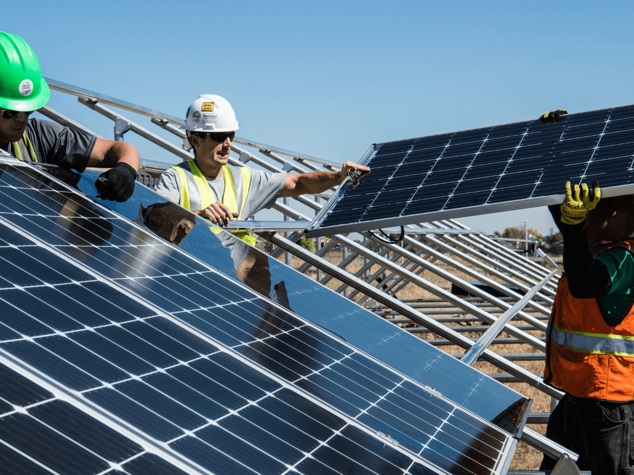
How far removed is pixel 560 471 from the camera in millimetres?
2446

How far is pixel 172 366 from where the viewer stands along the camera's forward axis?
1914 millimetres

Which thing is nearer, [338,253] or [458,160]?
[458,160]

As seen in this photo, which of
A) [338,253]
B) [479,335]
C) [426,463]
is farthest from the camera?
[338,253]

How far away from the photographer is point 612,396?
3568 mm

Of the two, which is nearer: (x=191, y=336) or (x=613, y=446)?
(x=191, y=336)

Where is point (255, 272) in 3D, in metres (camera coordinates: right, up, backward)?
(-0.36, -0.21, -3.50)

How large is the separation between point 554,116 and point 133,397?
12.9 feet

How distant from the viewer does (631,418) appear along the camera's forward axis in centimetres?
359

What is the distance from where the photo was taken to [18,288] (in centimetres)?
187

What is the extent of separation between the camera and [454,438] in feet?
7.65

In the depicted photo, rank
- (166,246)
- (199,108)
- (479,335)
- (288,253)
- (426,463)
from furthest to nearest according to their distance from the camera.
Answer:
1. (479,335)
2. (288,253)
3. (199,108)
4. (166,246)
5. (426,463)

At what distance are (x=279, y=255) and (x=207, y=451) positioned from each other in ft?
24.6

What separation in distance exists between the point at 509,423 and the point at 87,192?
102 inches

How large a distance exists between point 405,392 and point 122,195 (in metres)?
2.00

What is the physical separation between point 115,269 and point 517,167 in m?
2.69

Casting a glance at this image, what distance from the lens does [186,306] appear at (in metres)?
2.49

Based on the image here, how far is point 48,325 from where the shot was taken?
69.3 inches

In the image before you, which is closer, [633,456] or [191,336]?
[191,336]

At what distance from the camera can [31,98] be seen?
11.2 ft

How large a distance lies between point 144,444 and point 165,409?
0.68 ft

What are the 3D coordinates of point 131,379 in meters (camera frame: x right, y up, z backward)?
(-0.54, -0.41, -1.72)

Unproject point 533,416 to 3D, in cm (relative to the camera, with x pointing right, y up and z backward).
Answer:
(145, -120, -403)
